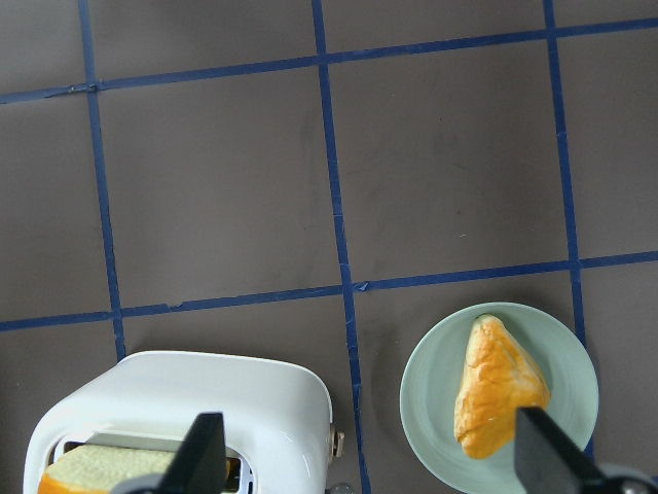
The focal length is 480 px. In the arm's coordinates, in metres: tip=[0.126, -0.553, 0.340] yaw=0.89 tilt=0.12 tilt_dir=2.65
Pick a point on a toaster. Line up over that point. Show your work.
Toaster: at (282, 437)
Where the gripper would land: (351, 310)
Gap right in the image ≈ -0.055 m
Gap up in the image ≈ -0.075 m
Image right, in the arm's axes = (cos(yaw), sin(yaw)) = (cos(0.89), sin(0.89)) = (0.629, 0.777)
Image up, in the arm's axes = (-sin(yaw), cos(yaw)) = (-0.777, 0.629)
Move = gap right × image right + gap up × image up = -0.055 × (0.629, 0.777) + (-0.075) × (-0.777, 0.629) = (0.024, -0.090) m
New position = tip + move = (0.126, -0.553) + (0.024, -0.090) = (0.150, -0.643) m
Length of the move = √(0.024² + (-0.090)²) = 0.093 m
Lined up before moving (within 0.02 m)? 0.093 ≥ 0.02, so no
